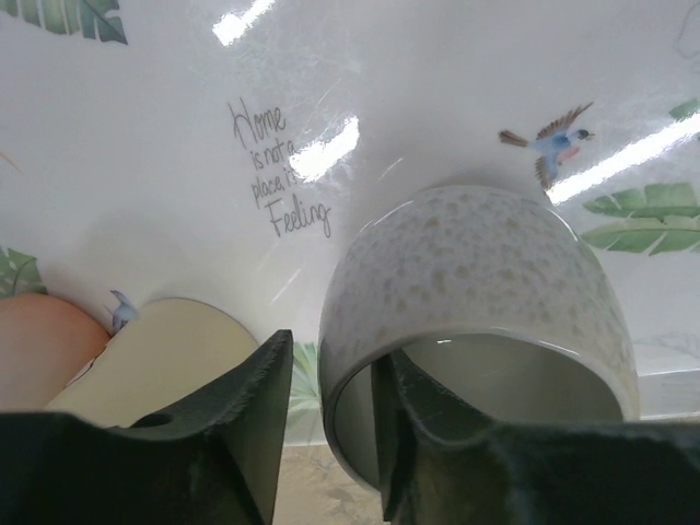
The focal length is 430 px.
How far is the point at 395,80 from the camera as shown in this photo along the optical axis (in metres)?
0.151

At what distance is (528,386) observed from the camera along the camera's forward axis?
6.77 inches

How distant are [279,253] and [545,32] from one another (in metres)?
0.132

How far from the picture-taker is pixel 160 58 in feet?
0.528

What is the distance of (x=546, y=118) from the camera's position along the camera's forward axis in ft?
0.489

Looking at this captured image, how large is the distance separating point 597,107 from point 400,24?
7.3 centimetres

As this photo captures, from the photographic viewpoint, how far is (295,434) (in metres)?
0.246

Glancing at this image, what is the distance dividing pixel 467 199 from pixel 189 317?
0.479 feet

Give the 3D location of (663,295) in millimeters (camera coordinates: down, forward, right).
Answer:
(12, 175, 128)

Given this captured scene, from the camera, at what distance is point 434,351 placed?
0.186 meters

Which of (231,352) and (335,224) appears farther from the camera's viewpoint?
(231,352)

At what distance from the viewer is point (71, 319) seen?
0.748 ft

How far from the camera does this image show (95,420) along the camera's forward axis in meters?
0.156

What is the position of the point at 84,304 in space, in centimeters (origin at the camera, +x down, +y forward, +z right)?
(2.1, 23.5, -15.1)

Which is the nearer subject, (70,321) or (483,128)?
(483,128)

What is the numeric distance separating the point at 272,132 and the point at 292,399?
15.0 cm

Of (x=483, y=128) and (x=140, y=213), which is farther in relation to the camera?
(x=140, y=213)
